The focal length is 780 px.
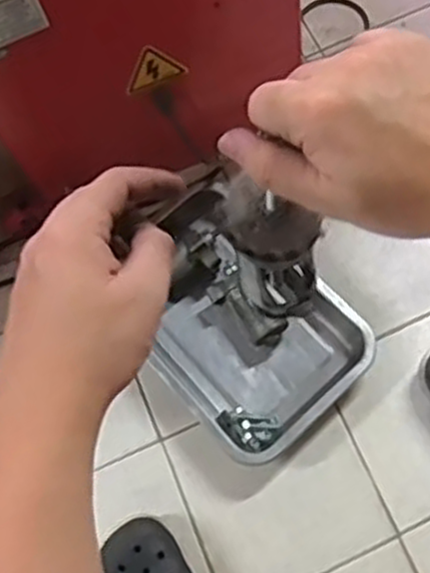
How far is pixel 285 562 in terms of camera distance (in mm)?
880

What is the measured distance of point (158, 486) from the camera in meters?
0.91

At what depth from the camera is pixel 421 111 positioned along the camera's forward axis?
303 millimetres

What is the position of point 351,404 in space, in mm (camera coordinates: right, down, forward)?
(161, 137, 921)

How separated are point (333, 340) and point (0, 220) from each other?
46.3cm

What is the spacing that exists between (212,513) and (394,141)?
26.81 inches

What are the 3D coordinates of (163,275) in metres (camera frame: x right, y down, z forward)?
(-0.023, -0.006, 0.352)

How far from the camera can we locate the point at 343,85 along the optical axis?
0.988ft

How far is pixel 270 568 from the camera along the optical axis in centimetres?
87.9

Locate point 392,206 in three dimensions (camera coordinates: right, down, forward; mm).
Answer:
(71, -32, 306)

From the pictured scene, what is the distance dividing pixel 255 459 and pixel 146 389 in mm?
168

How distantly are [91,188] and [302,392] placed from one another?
0.62 metres

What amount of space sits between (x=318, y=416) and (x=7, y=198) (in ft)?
1.63

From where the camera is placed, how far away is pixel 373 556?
2.866 ft

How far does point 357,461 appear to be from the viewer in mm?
904

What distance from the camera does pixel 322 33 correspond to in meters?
1.13

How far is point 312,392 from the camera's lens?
3.068ft
